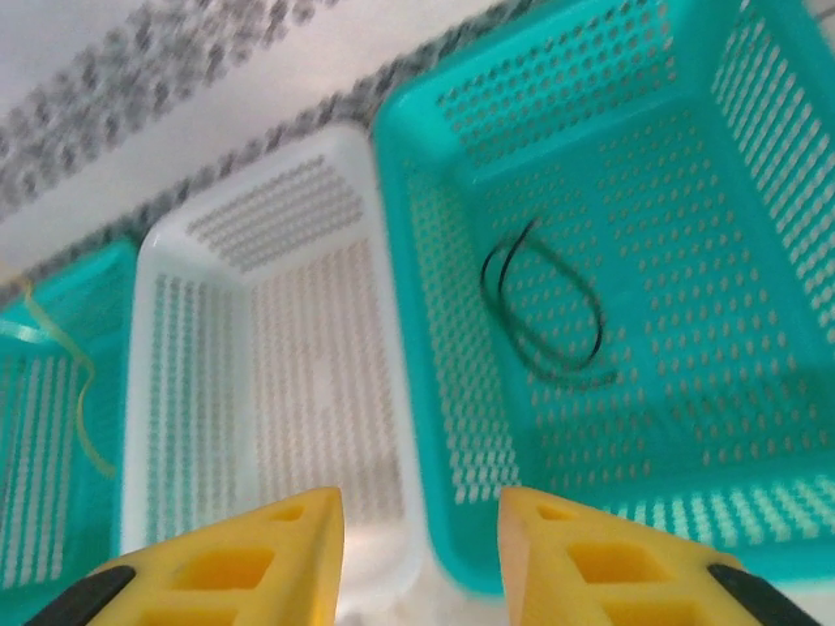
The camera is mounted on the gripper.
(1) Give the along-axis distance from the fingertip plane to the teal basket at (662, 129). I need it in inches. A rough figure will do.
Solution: 14
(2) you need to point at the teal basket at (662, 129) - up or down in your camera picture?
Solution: up
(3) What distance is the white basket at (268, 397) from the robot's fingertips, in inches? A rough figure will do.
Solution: 17
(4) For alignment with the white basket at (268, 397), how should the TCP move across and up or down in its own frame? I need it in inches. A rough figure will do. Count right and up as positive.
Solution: (-6, -8)
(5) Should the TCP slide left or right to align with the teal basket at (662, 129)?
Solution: right
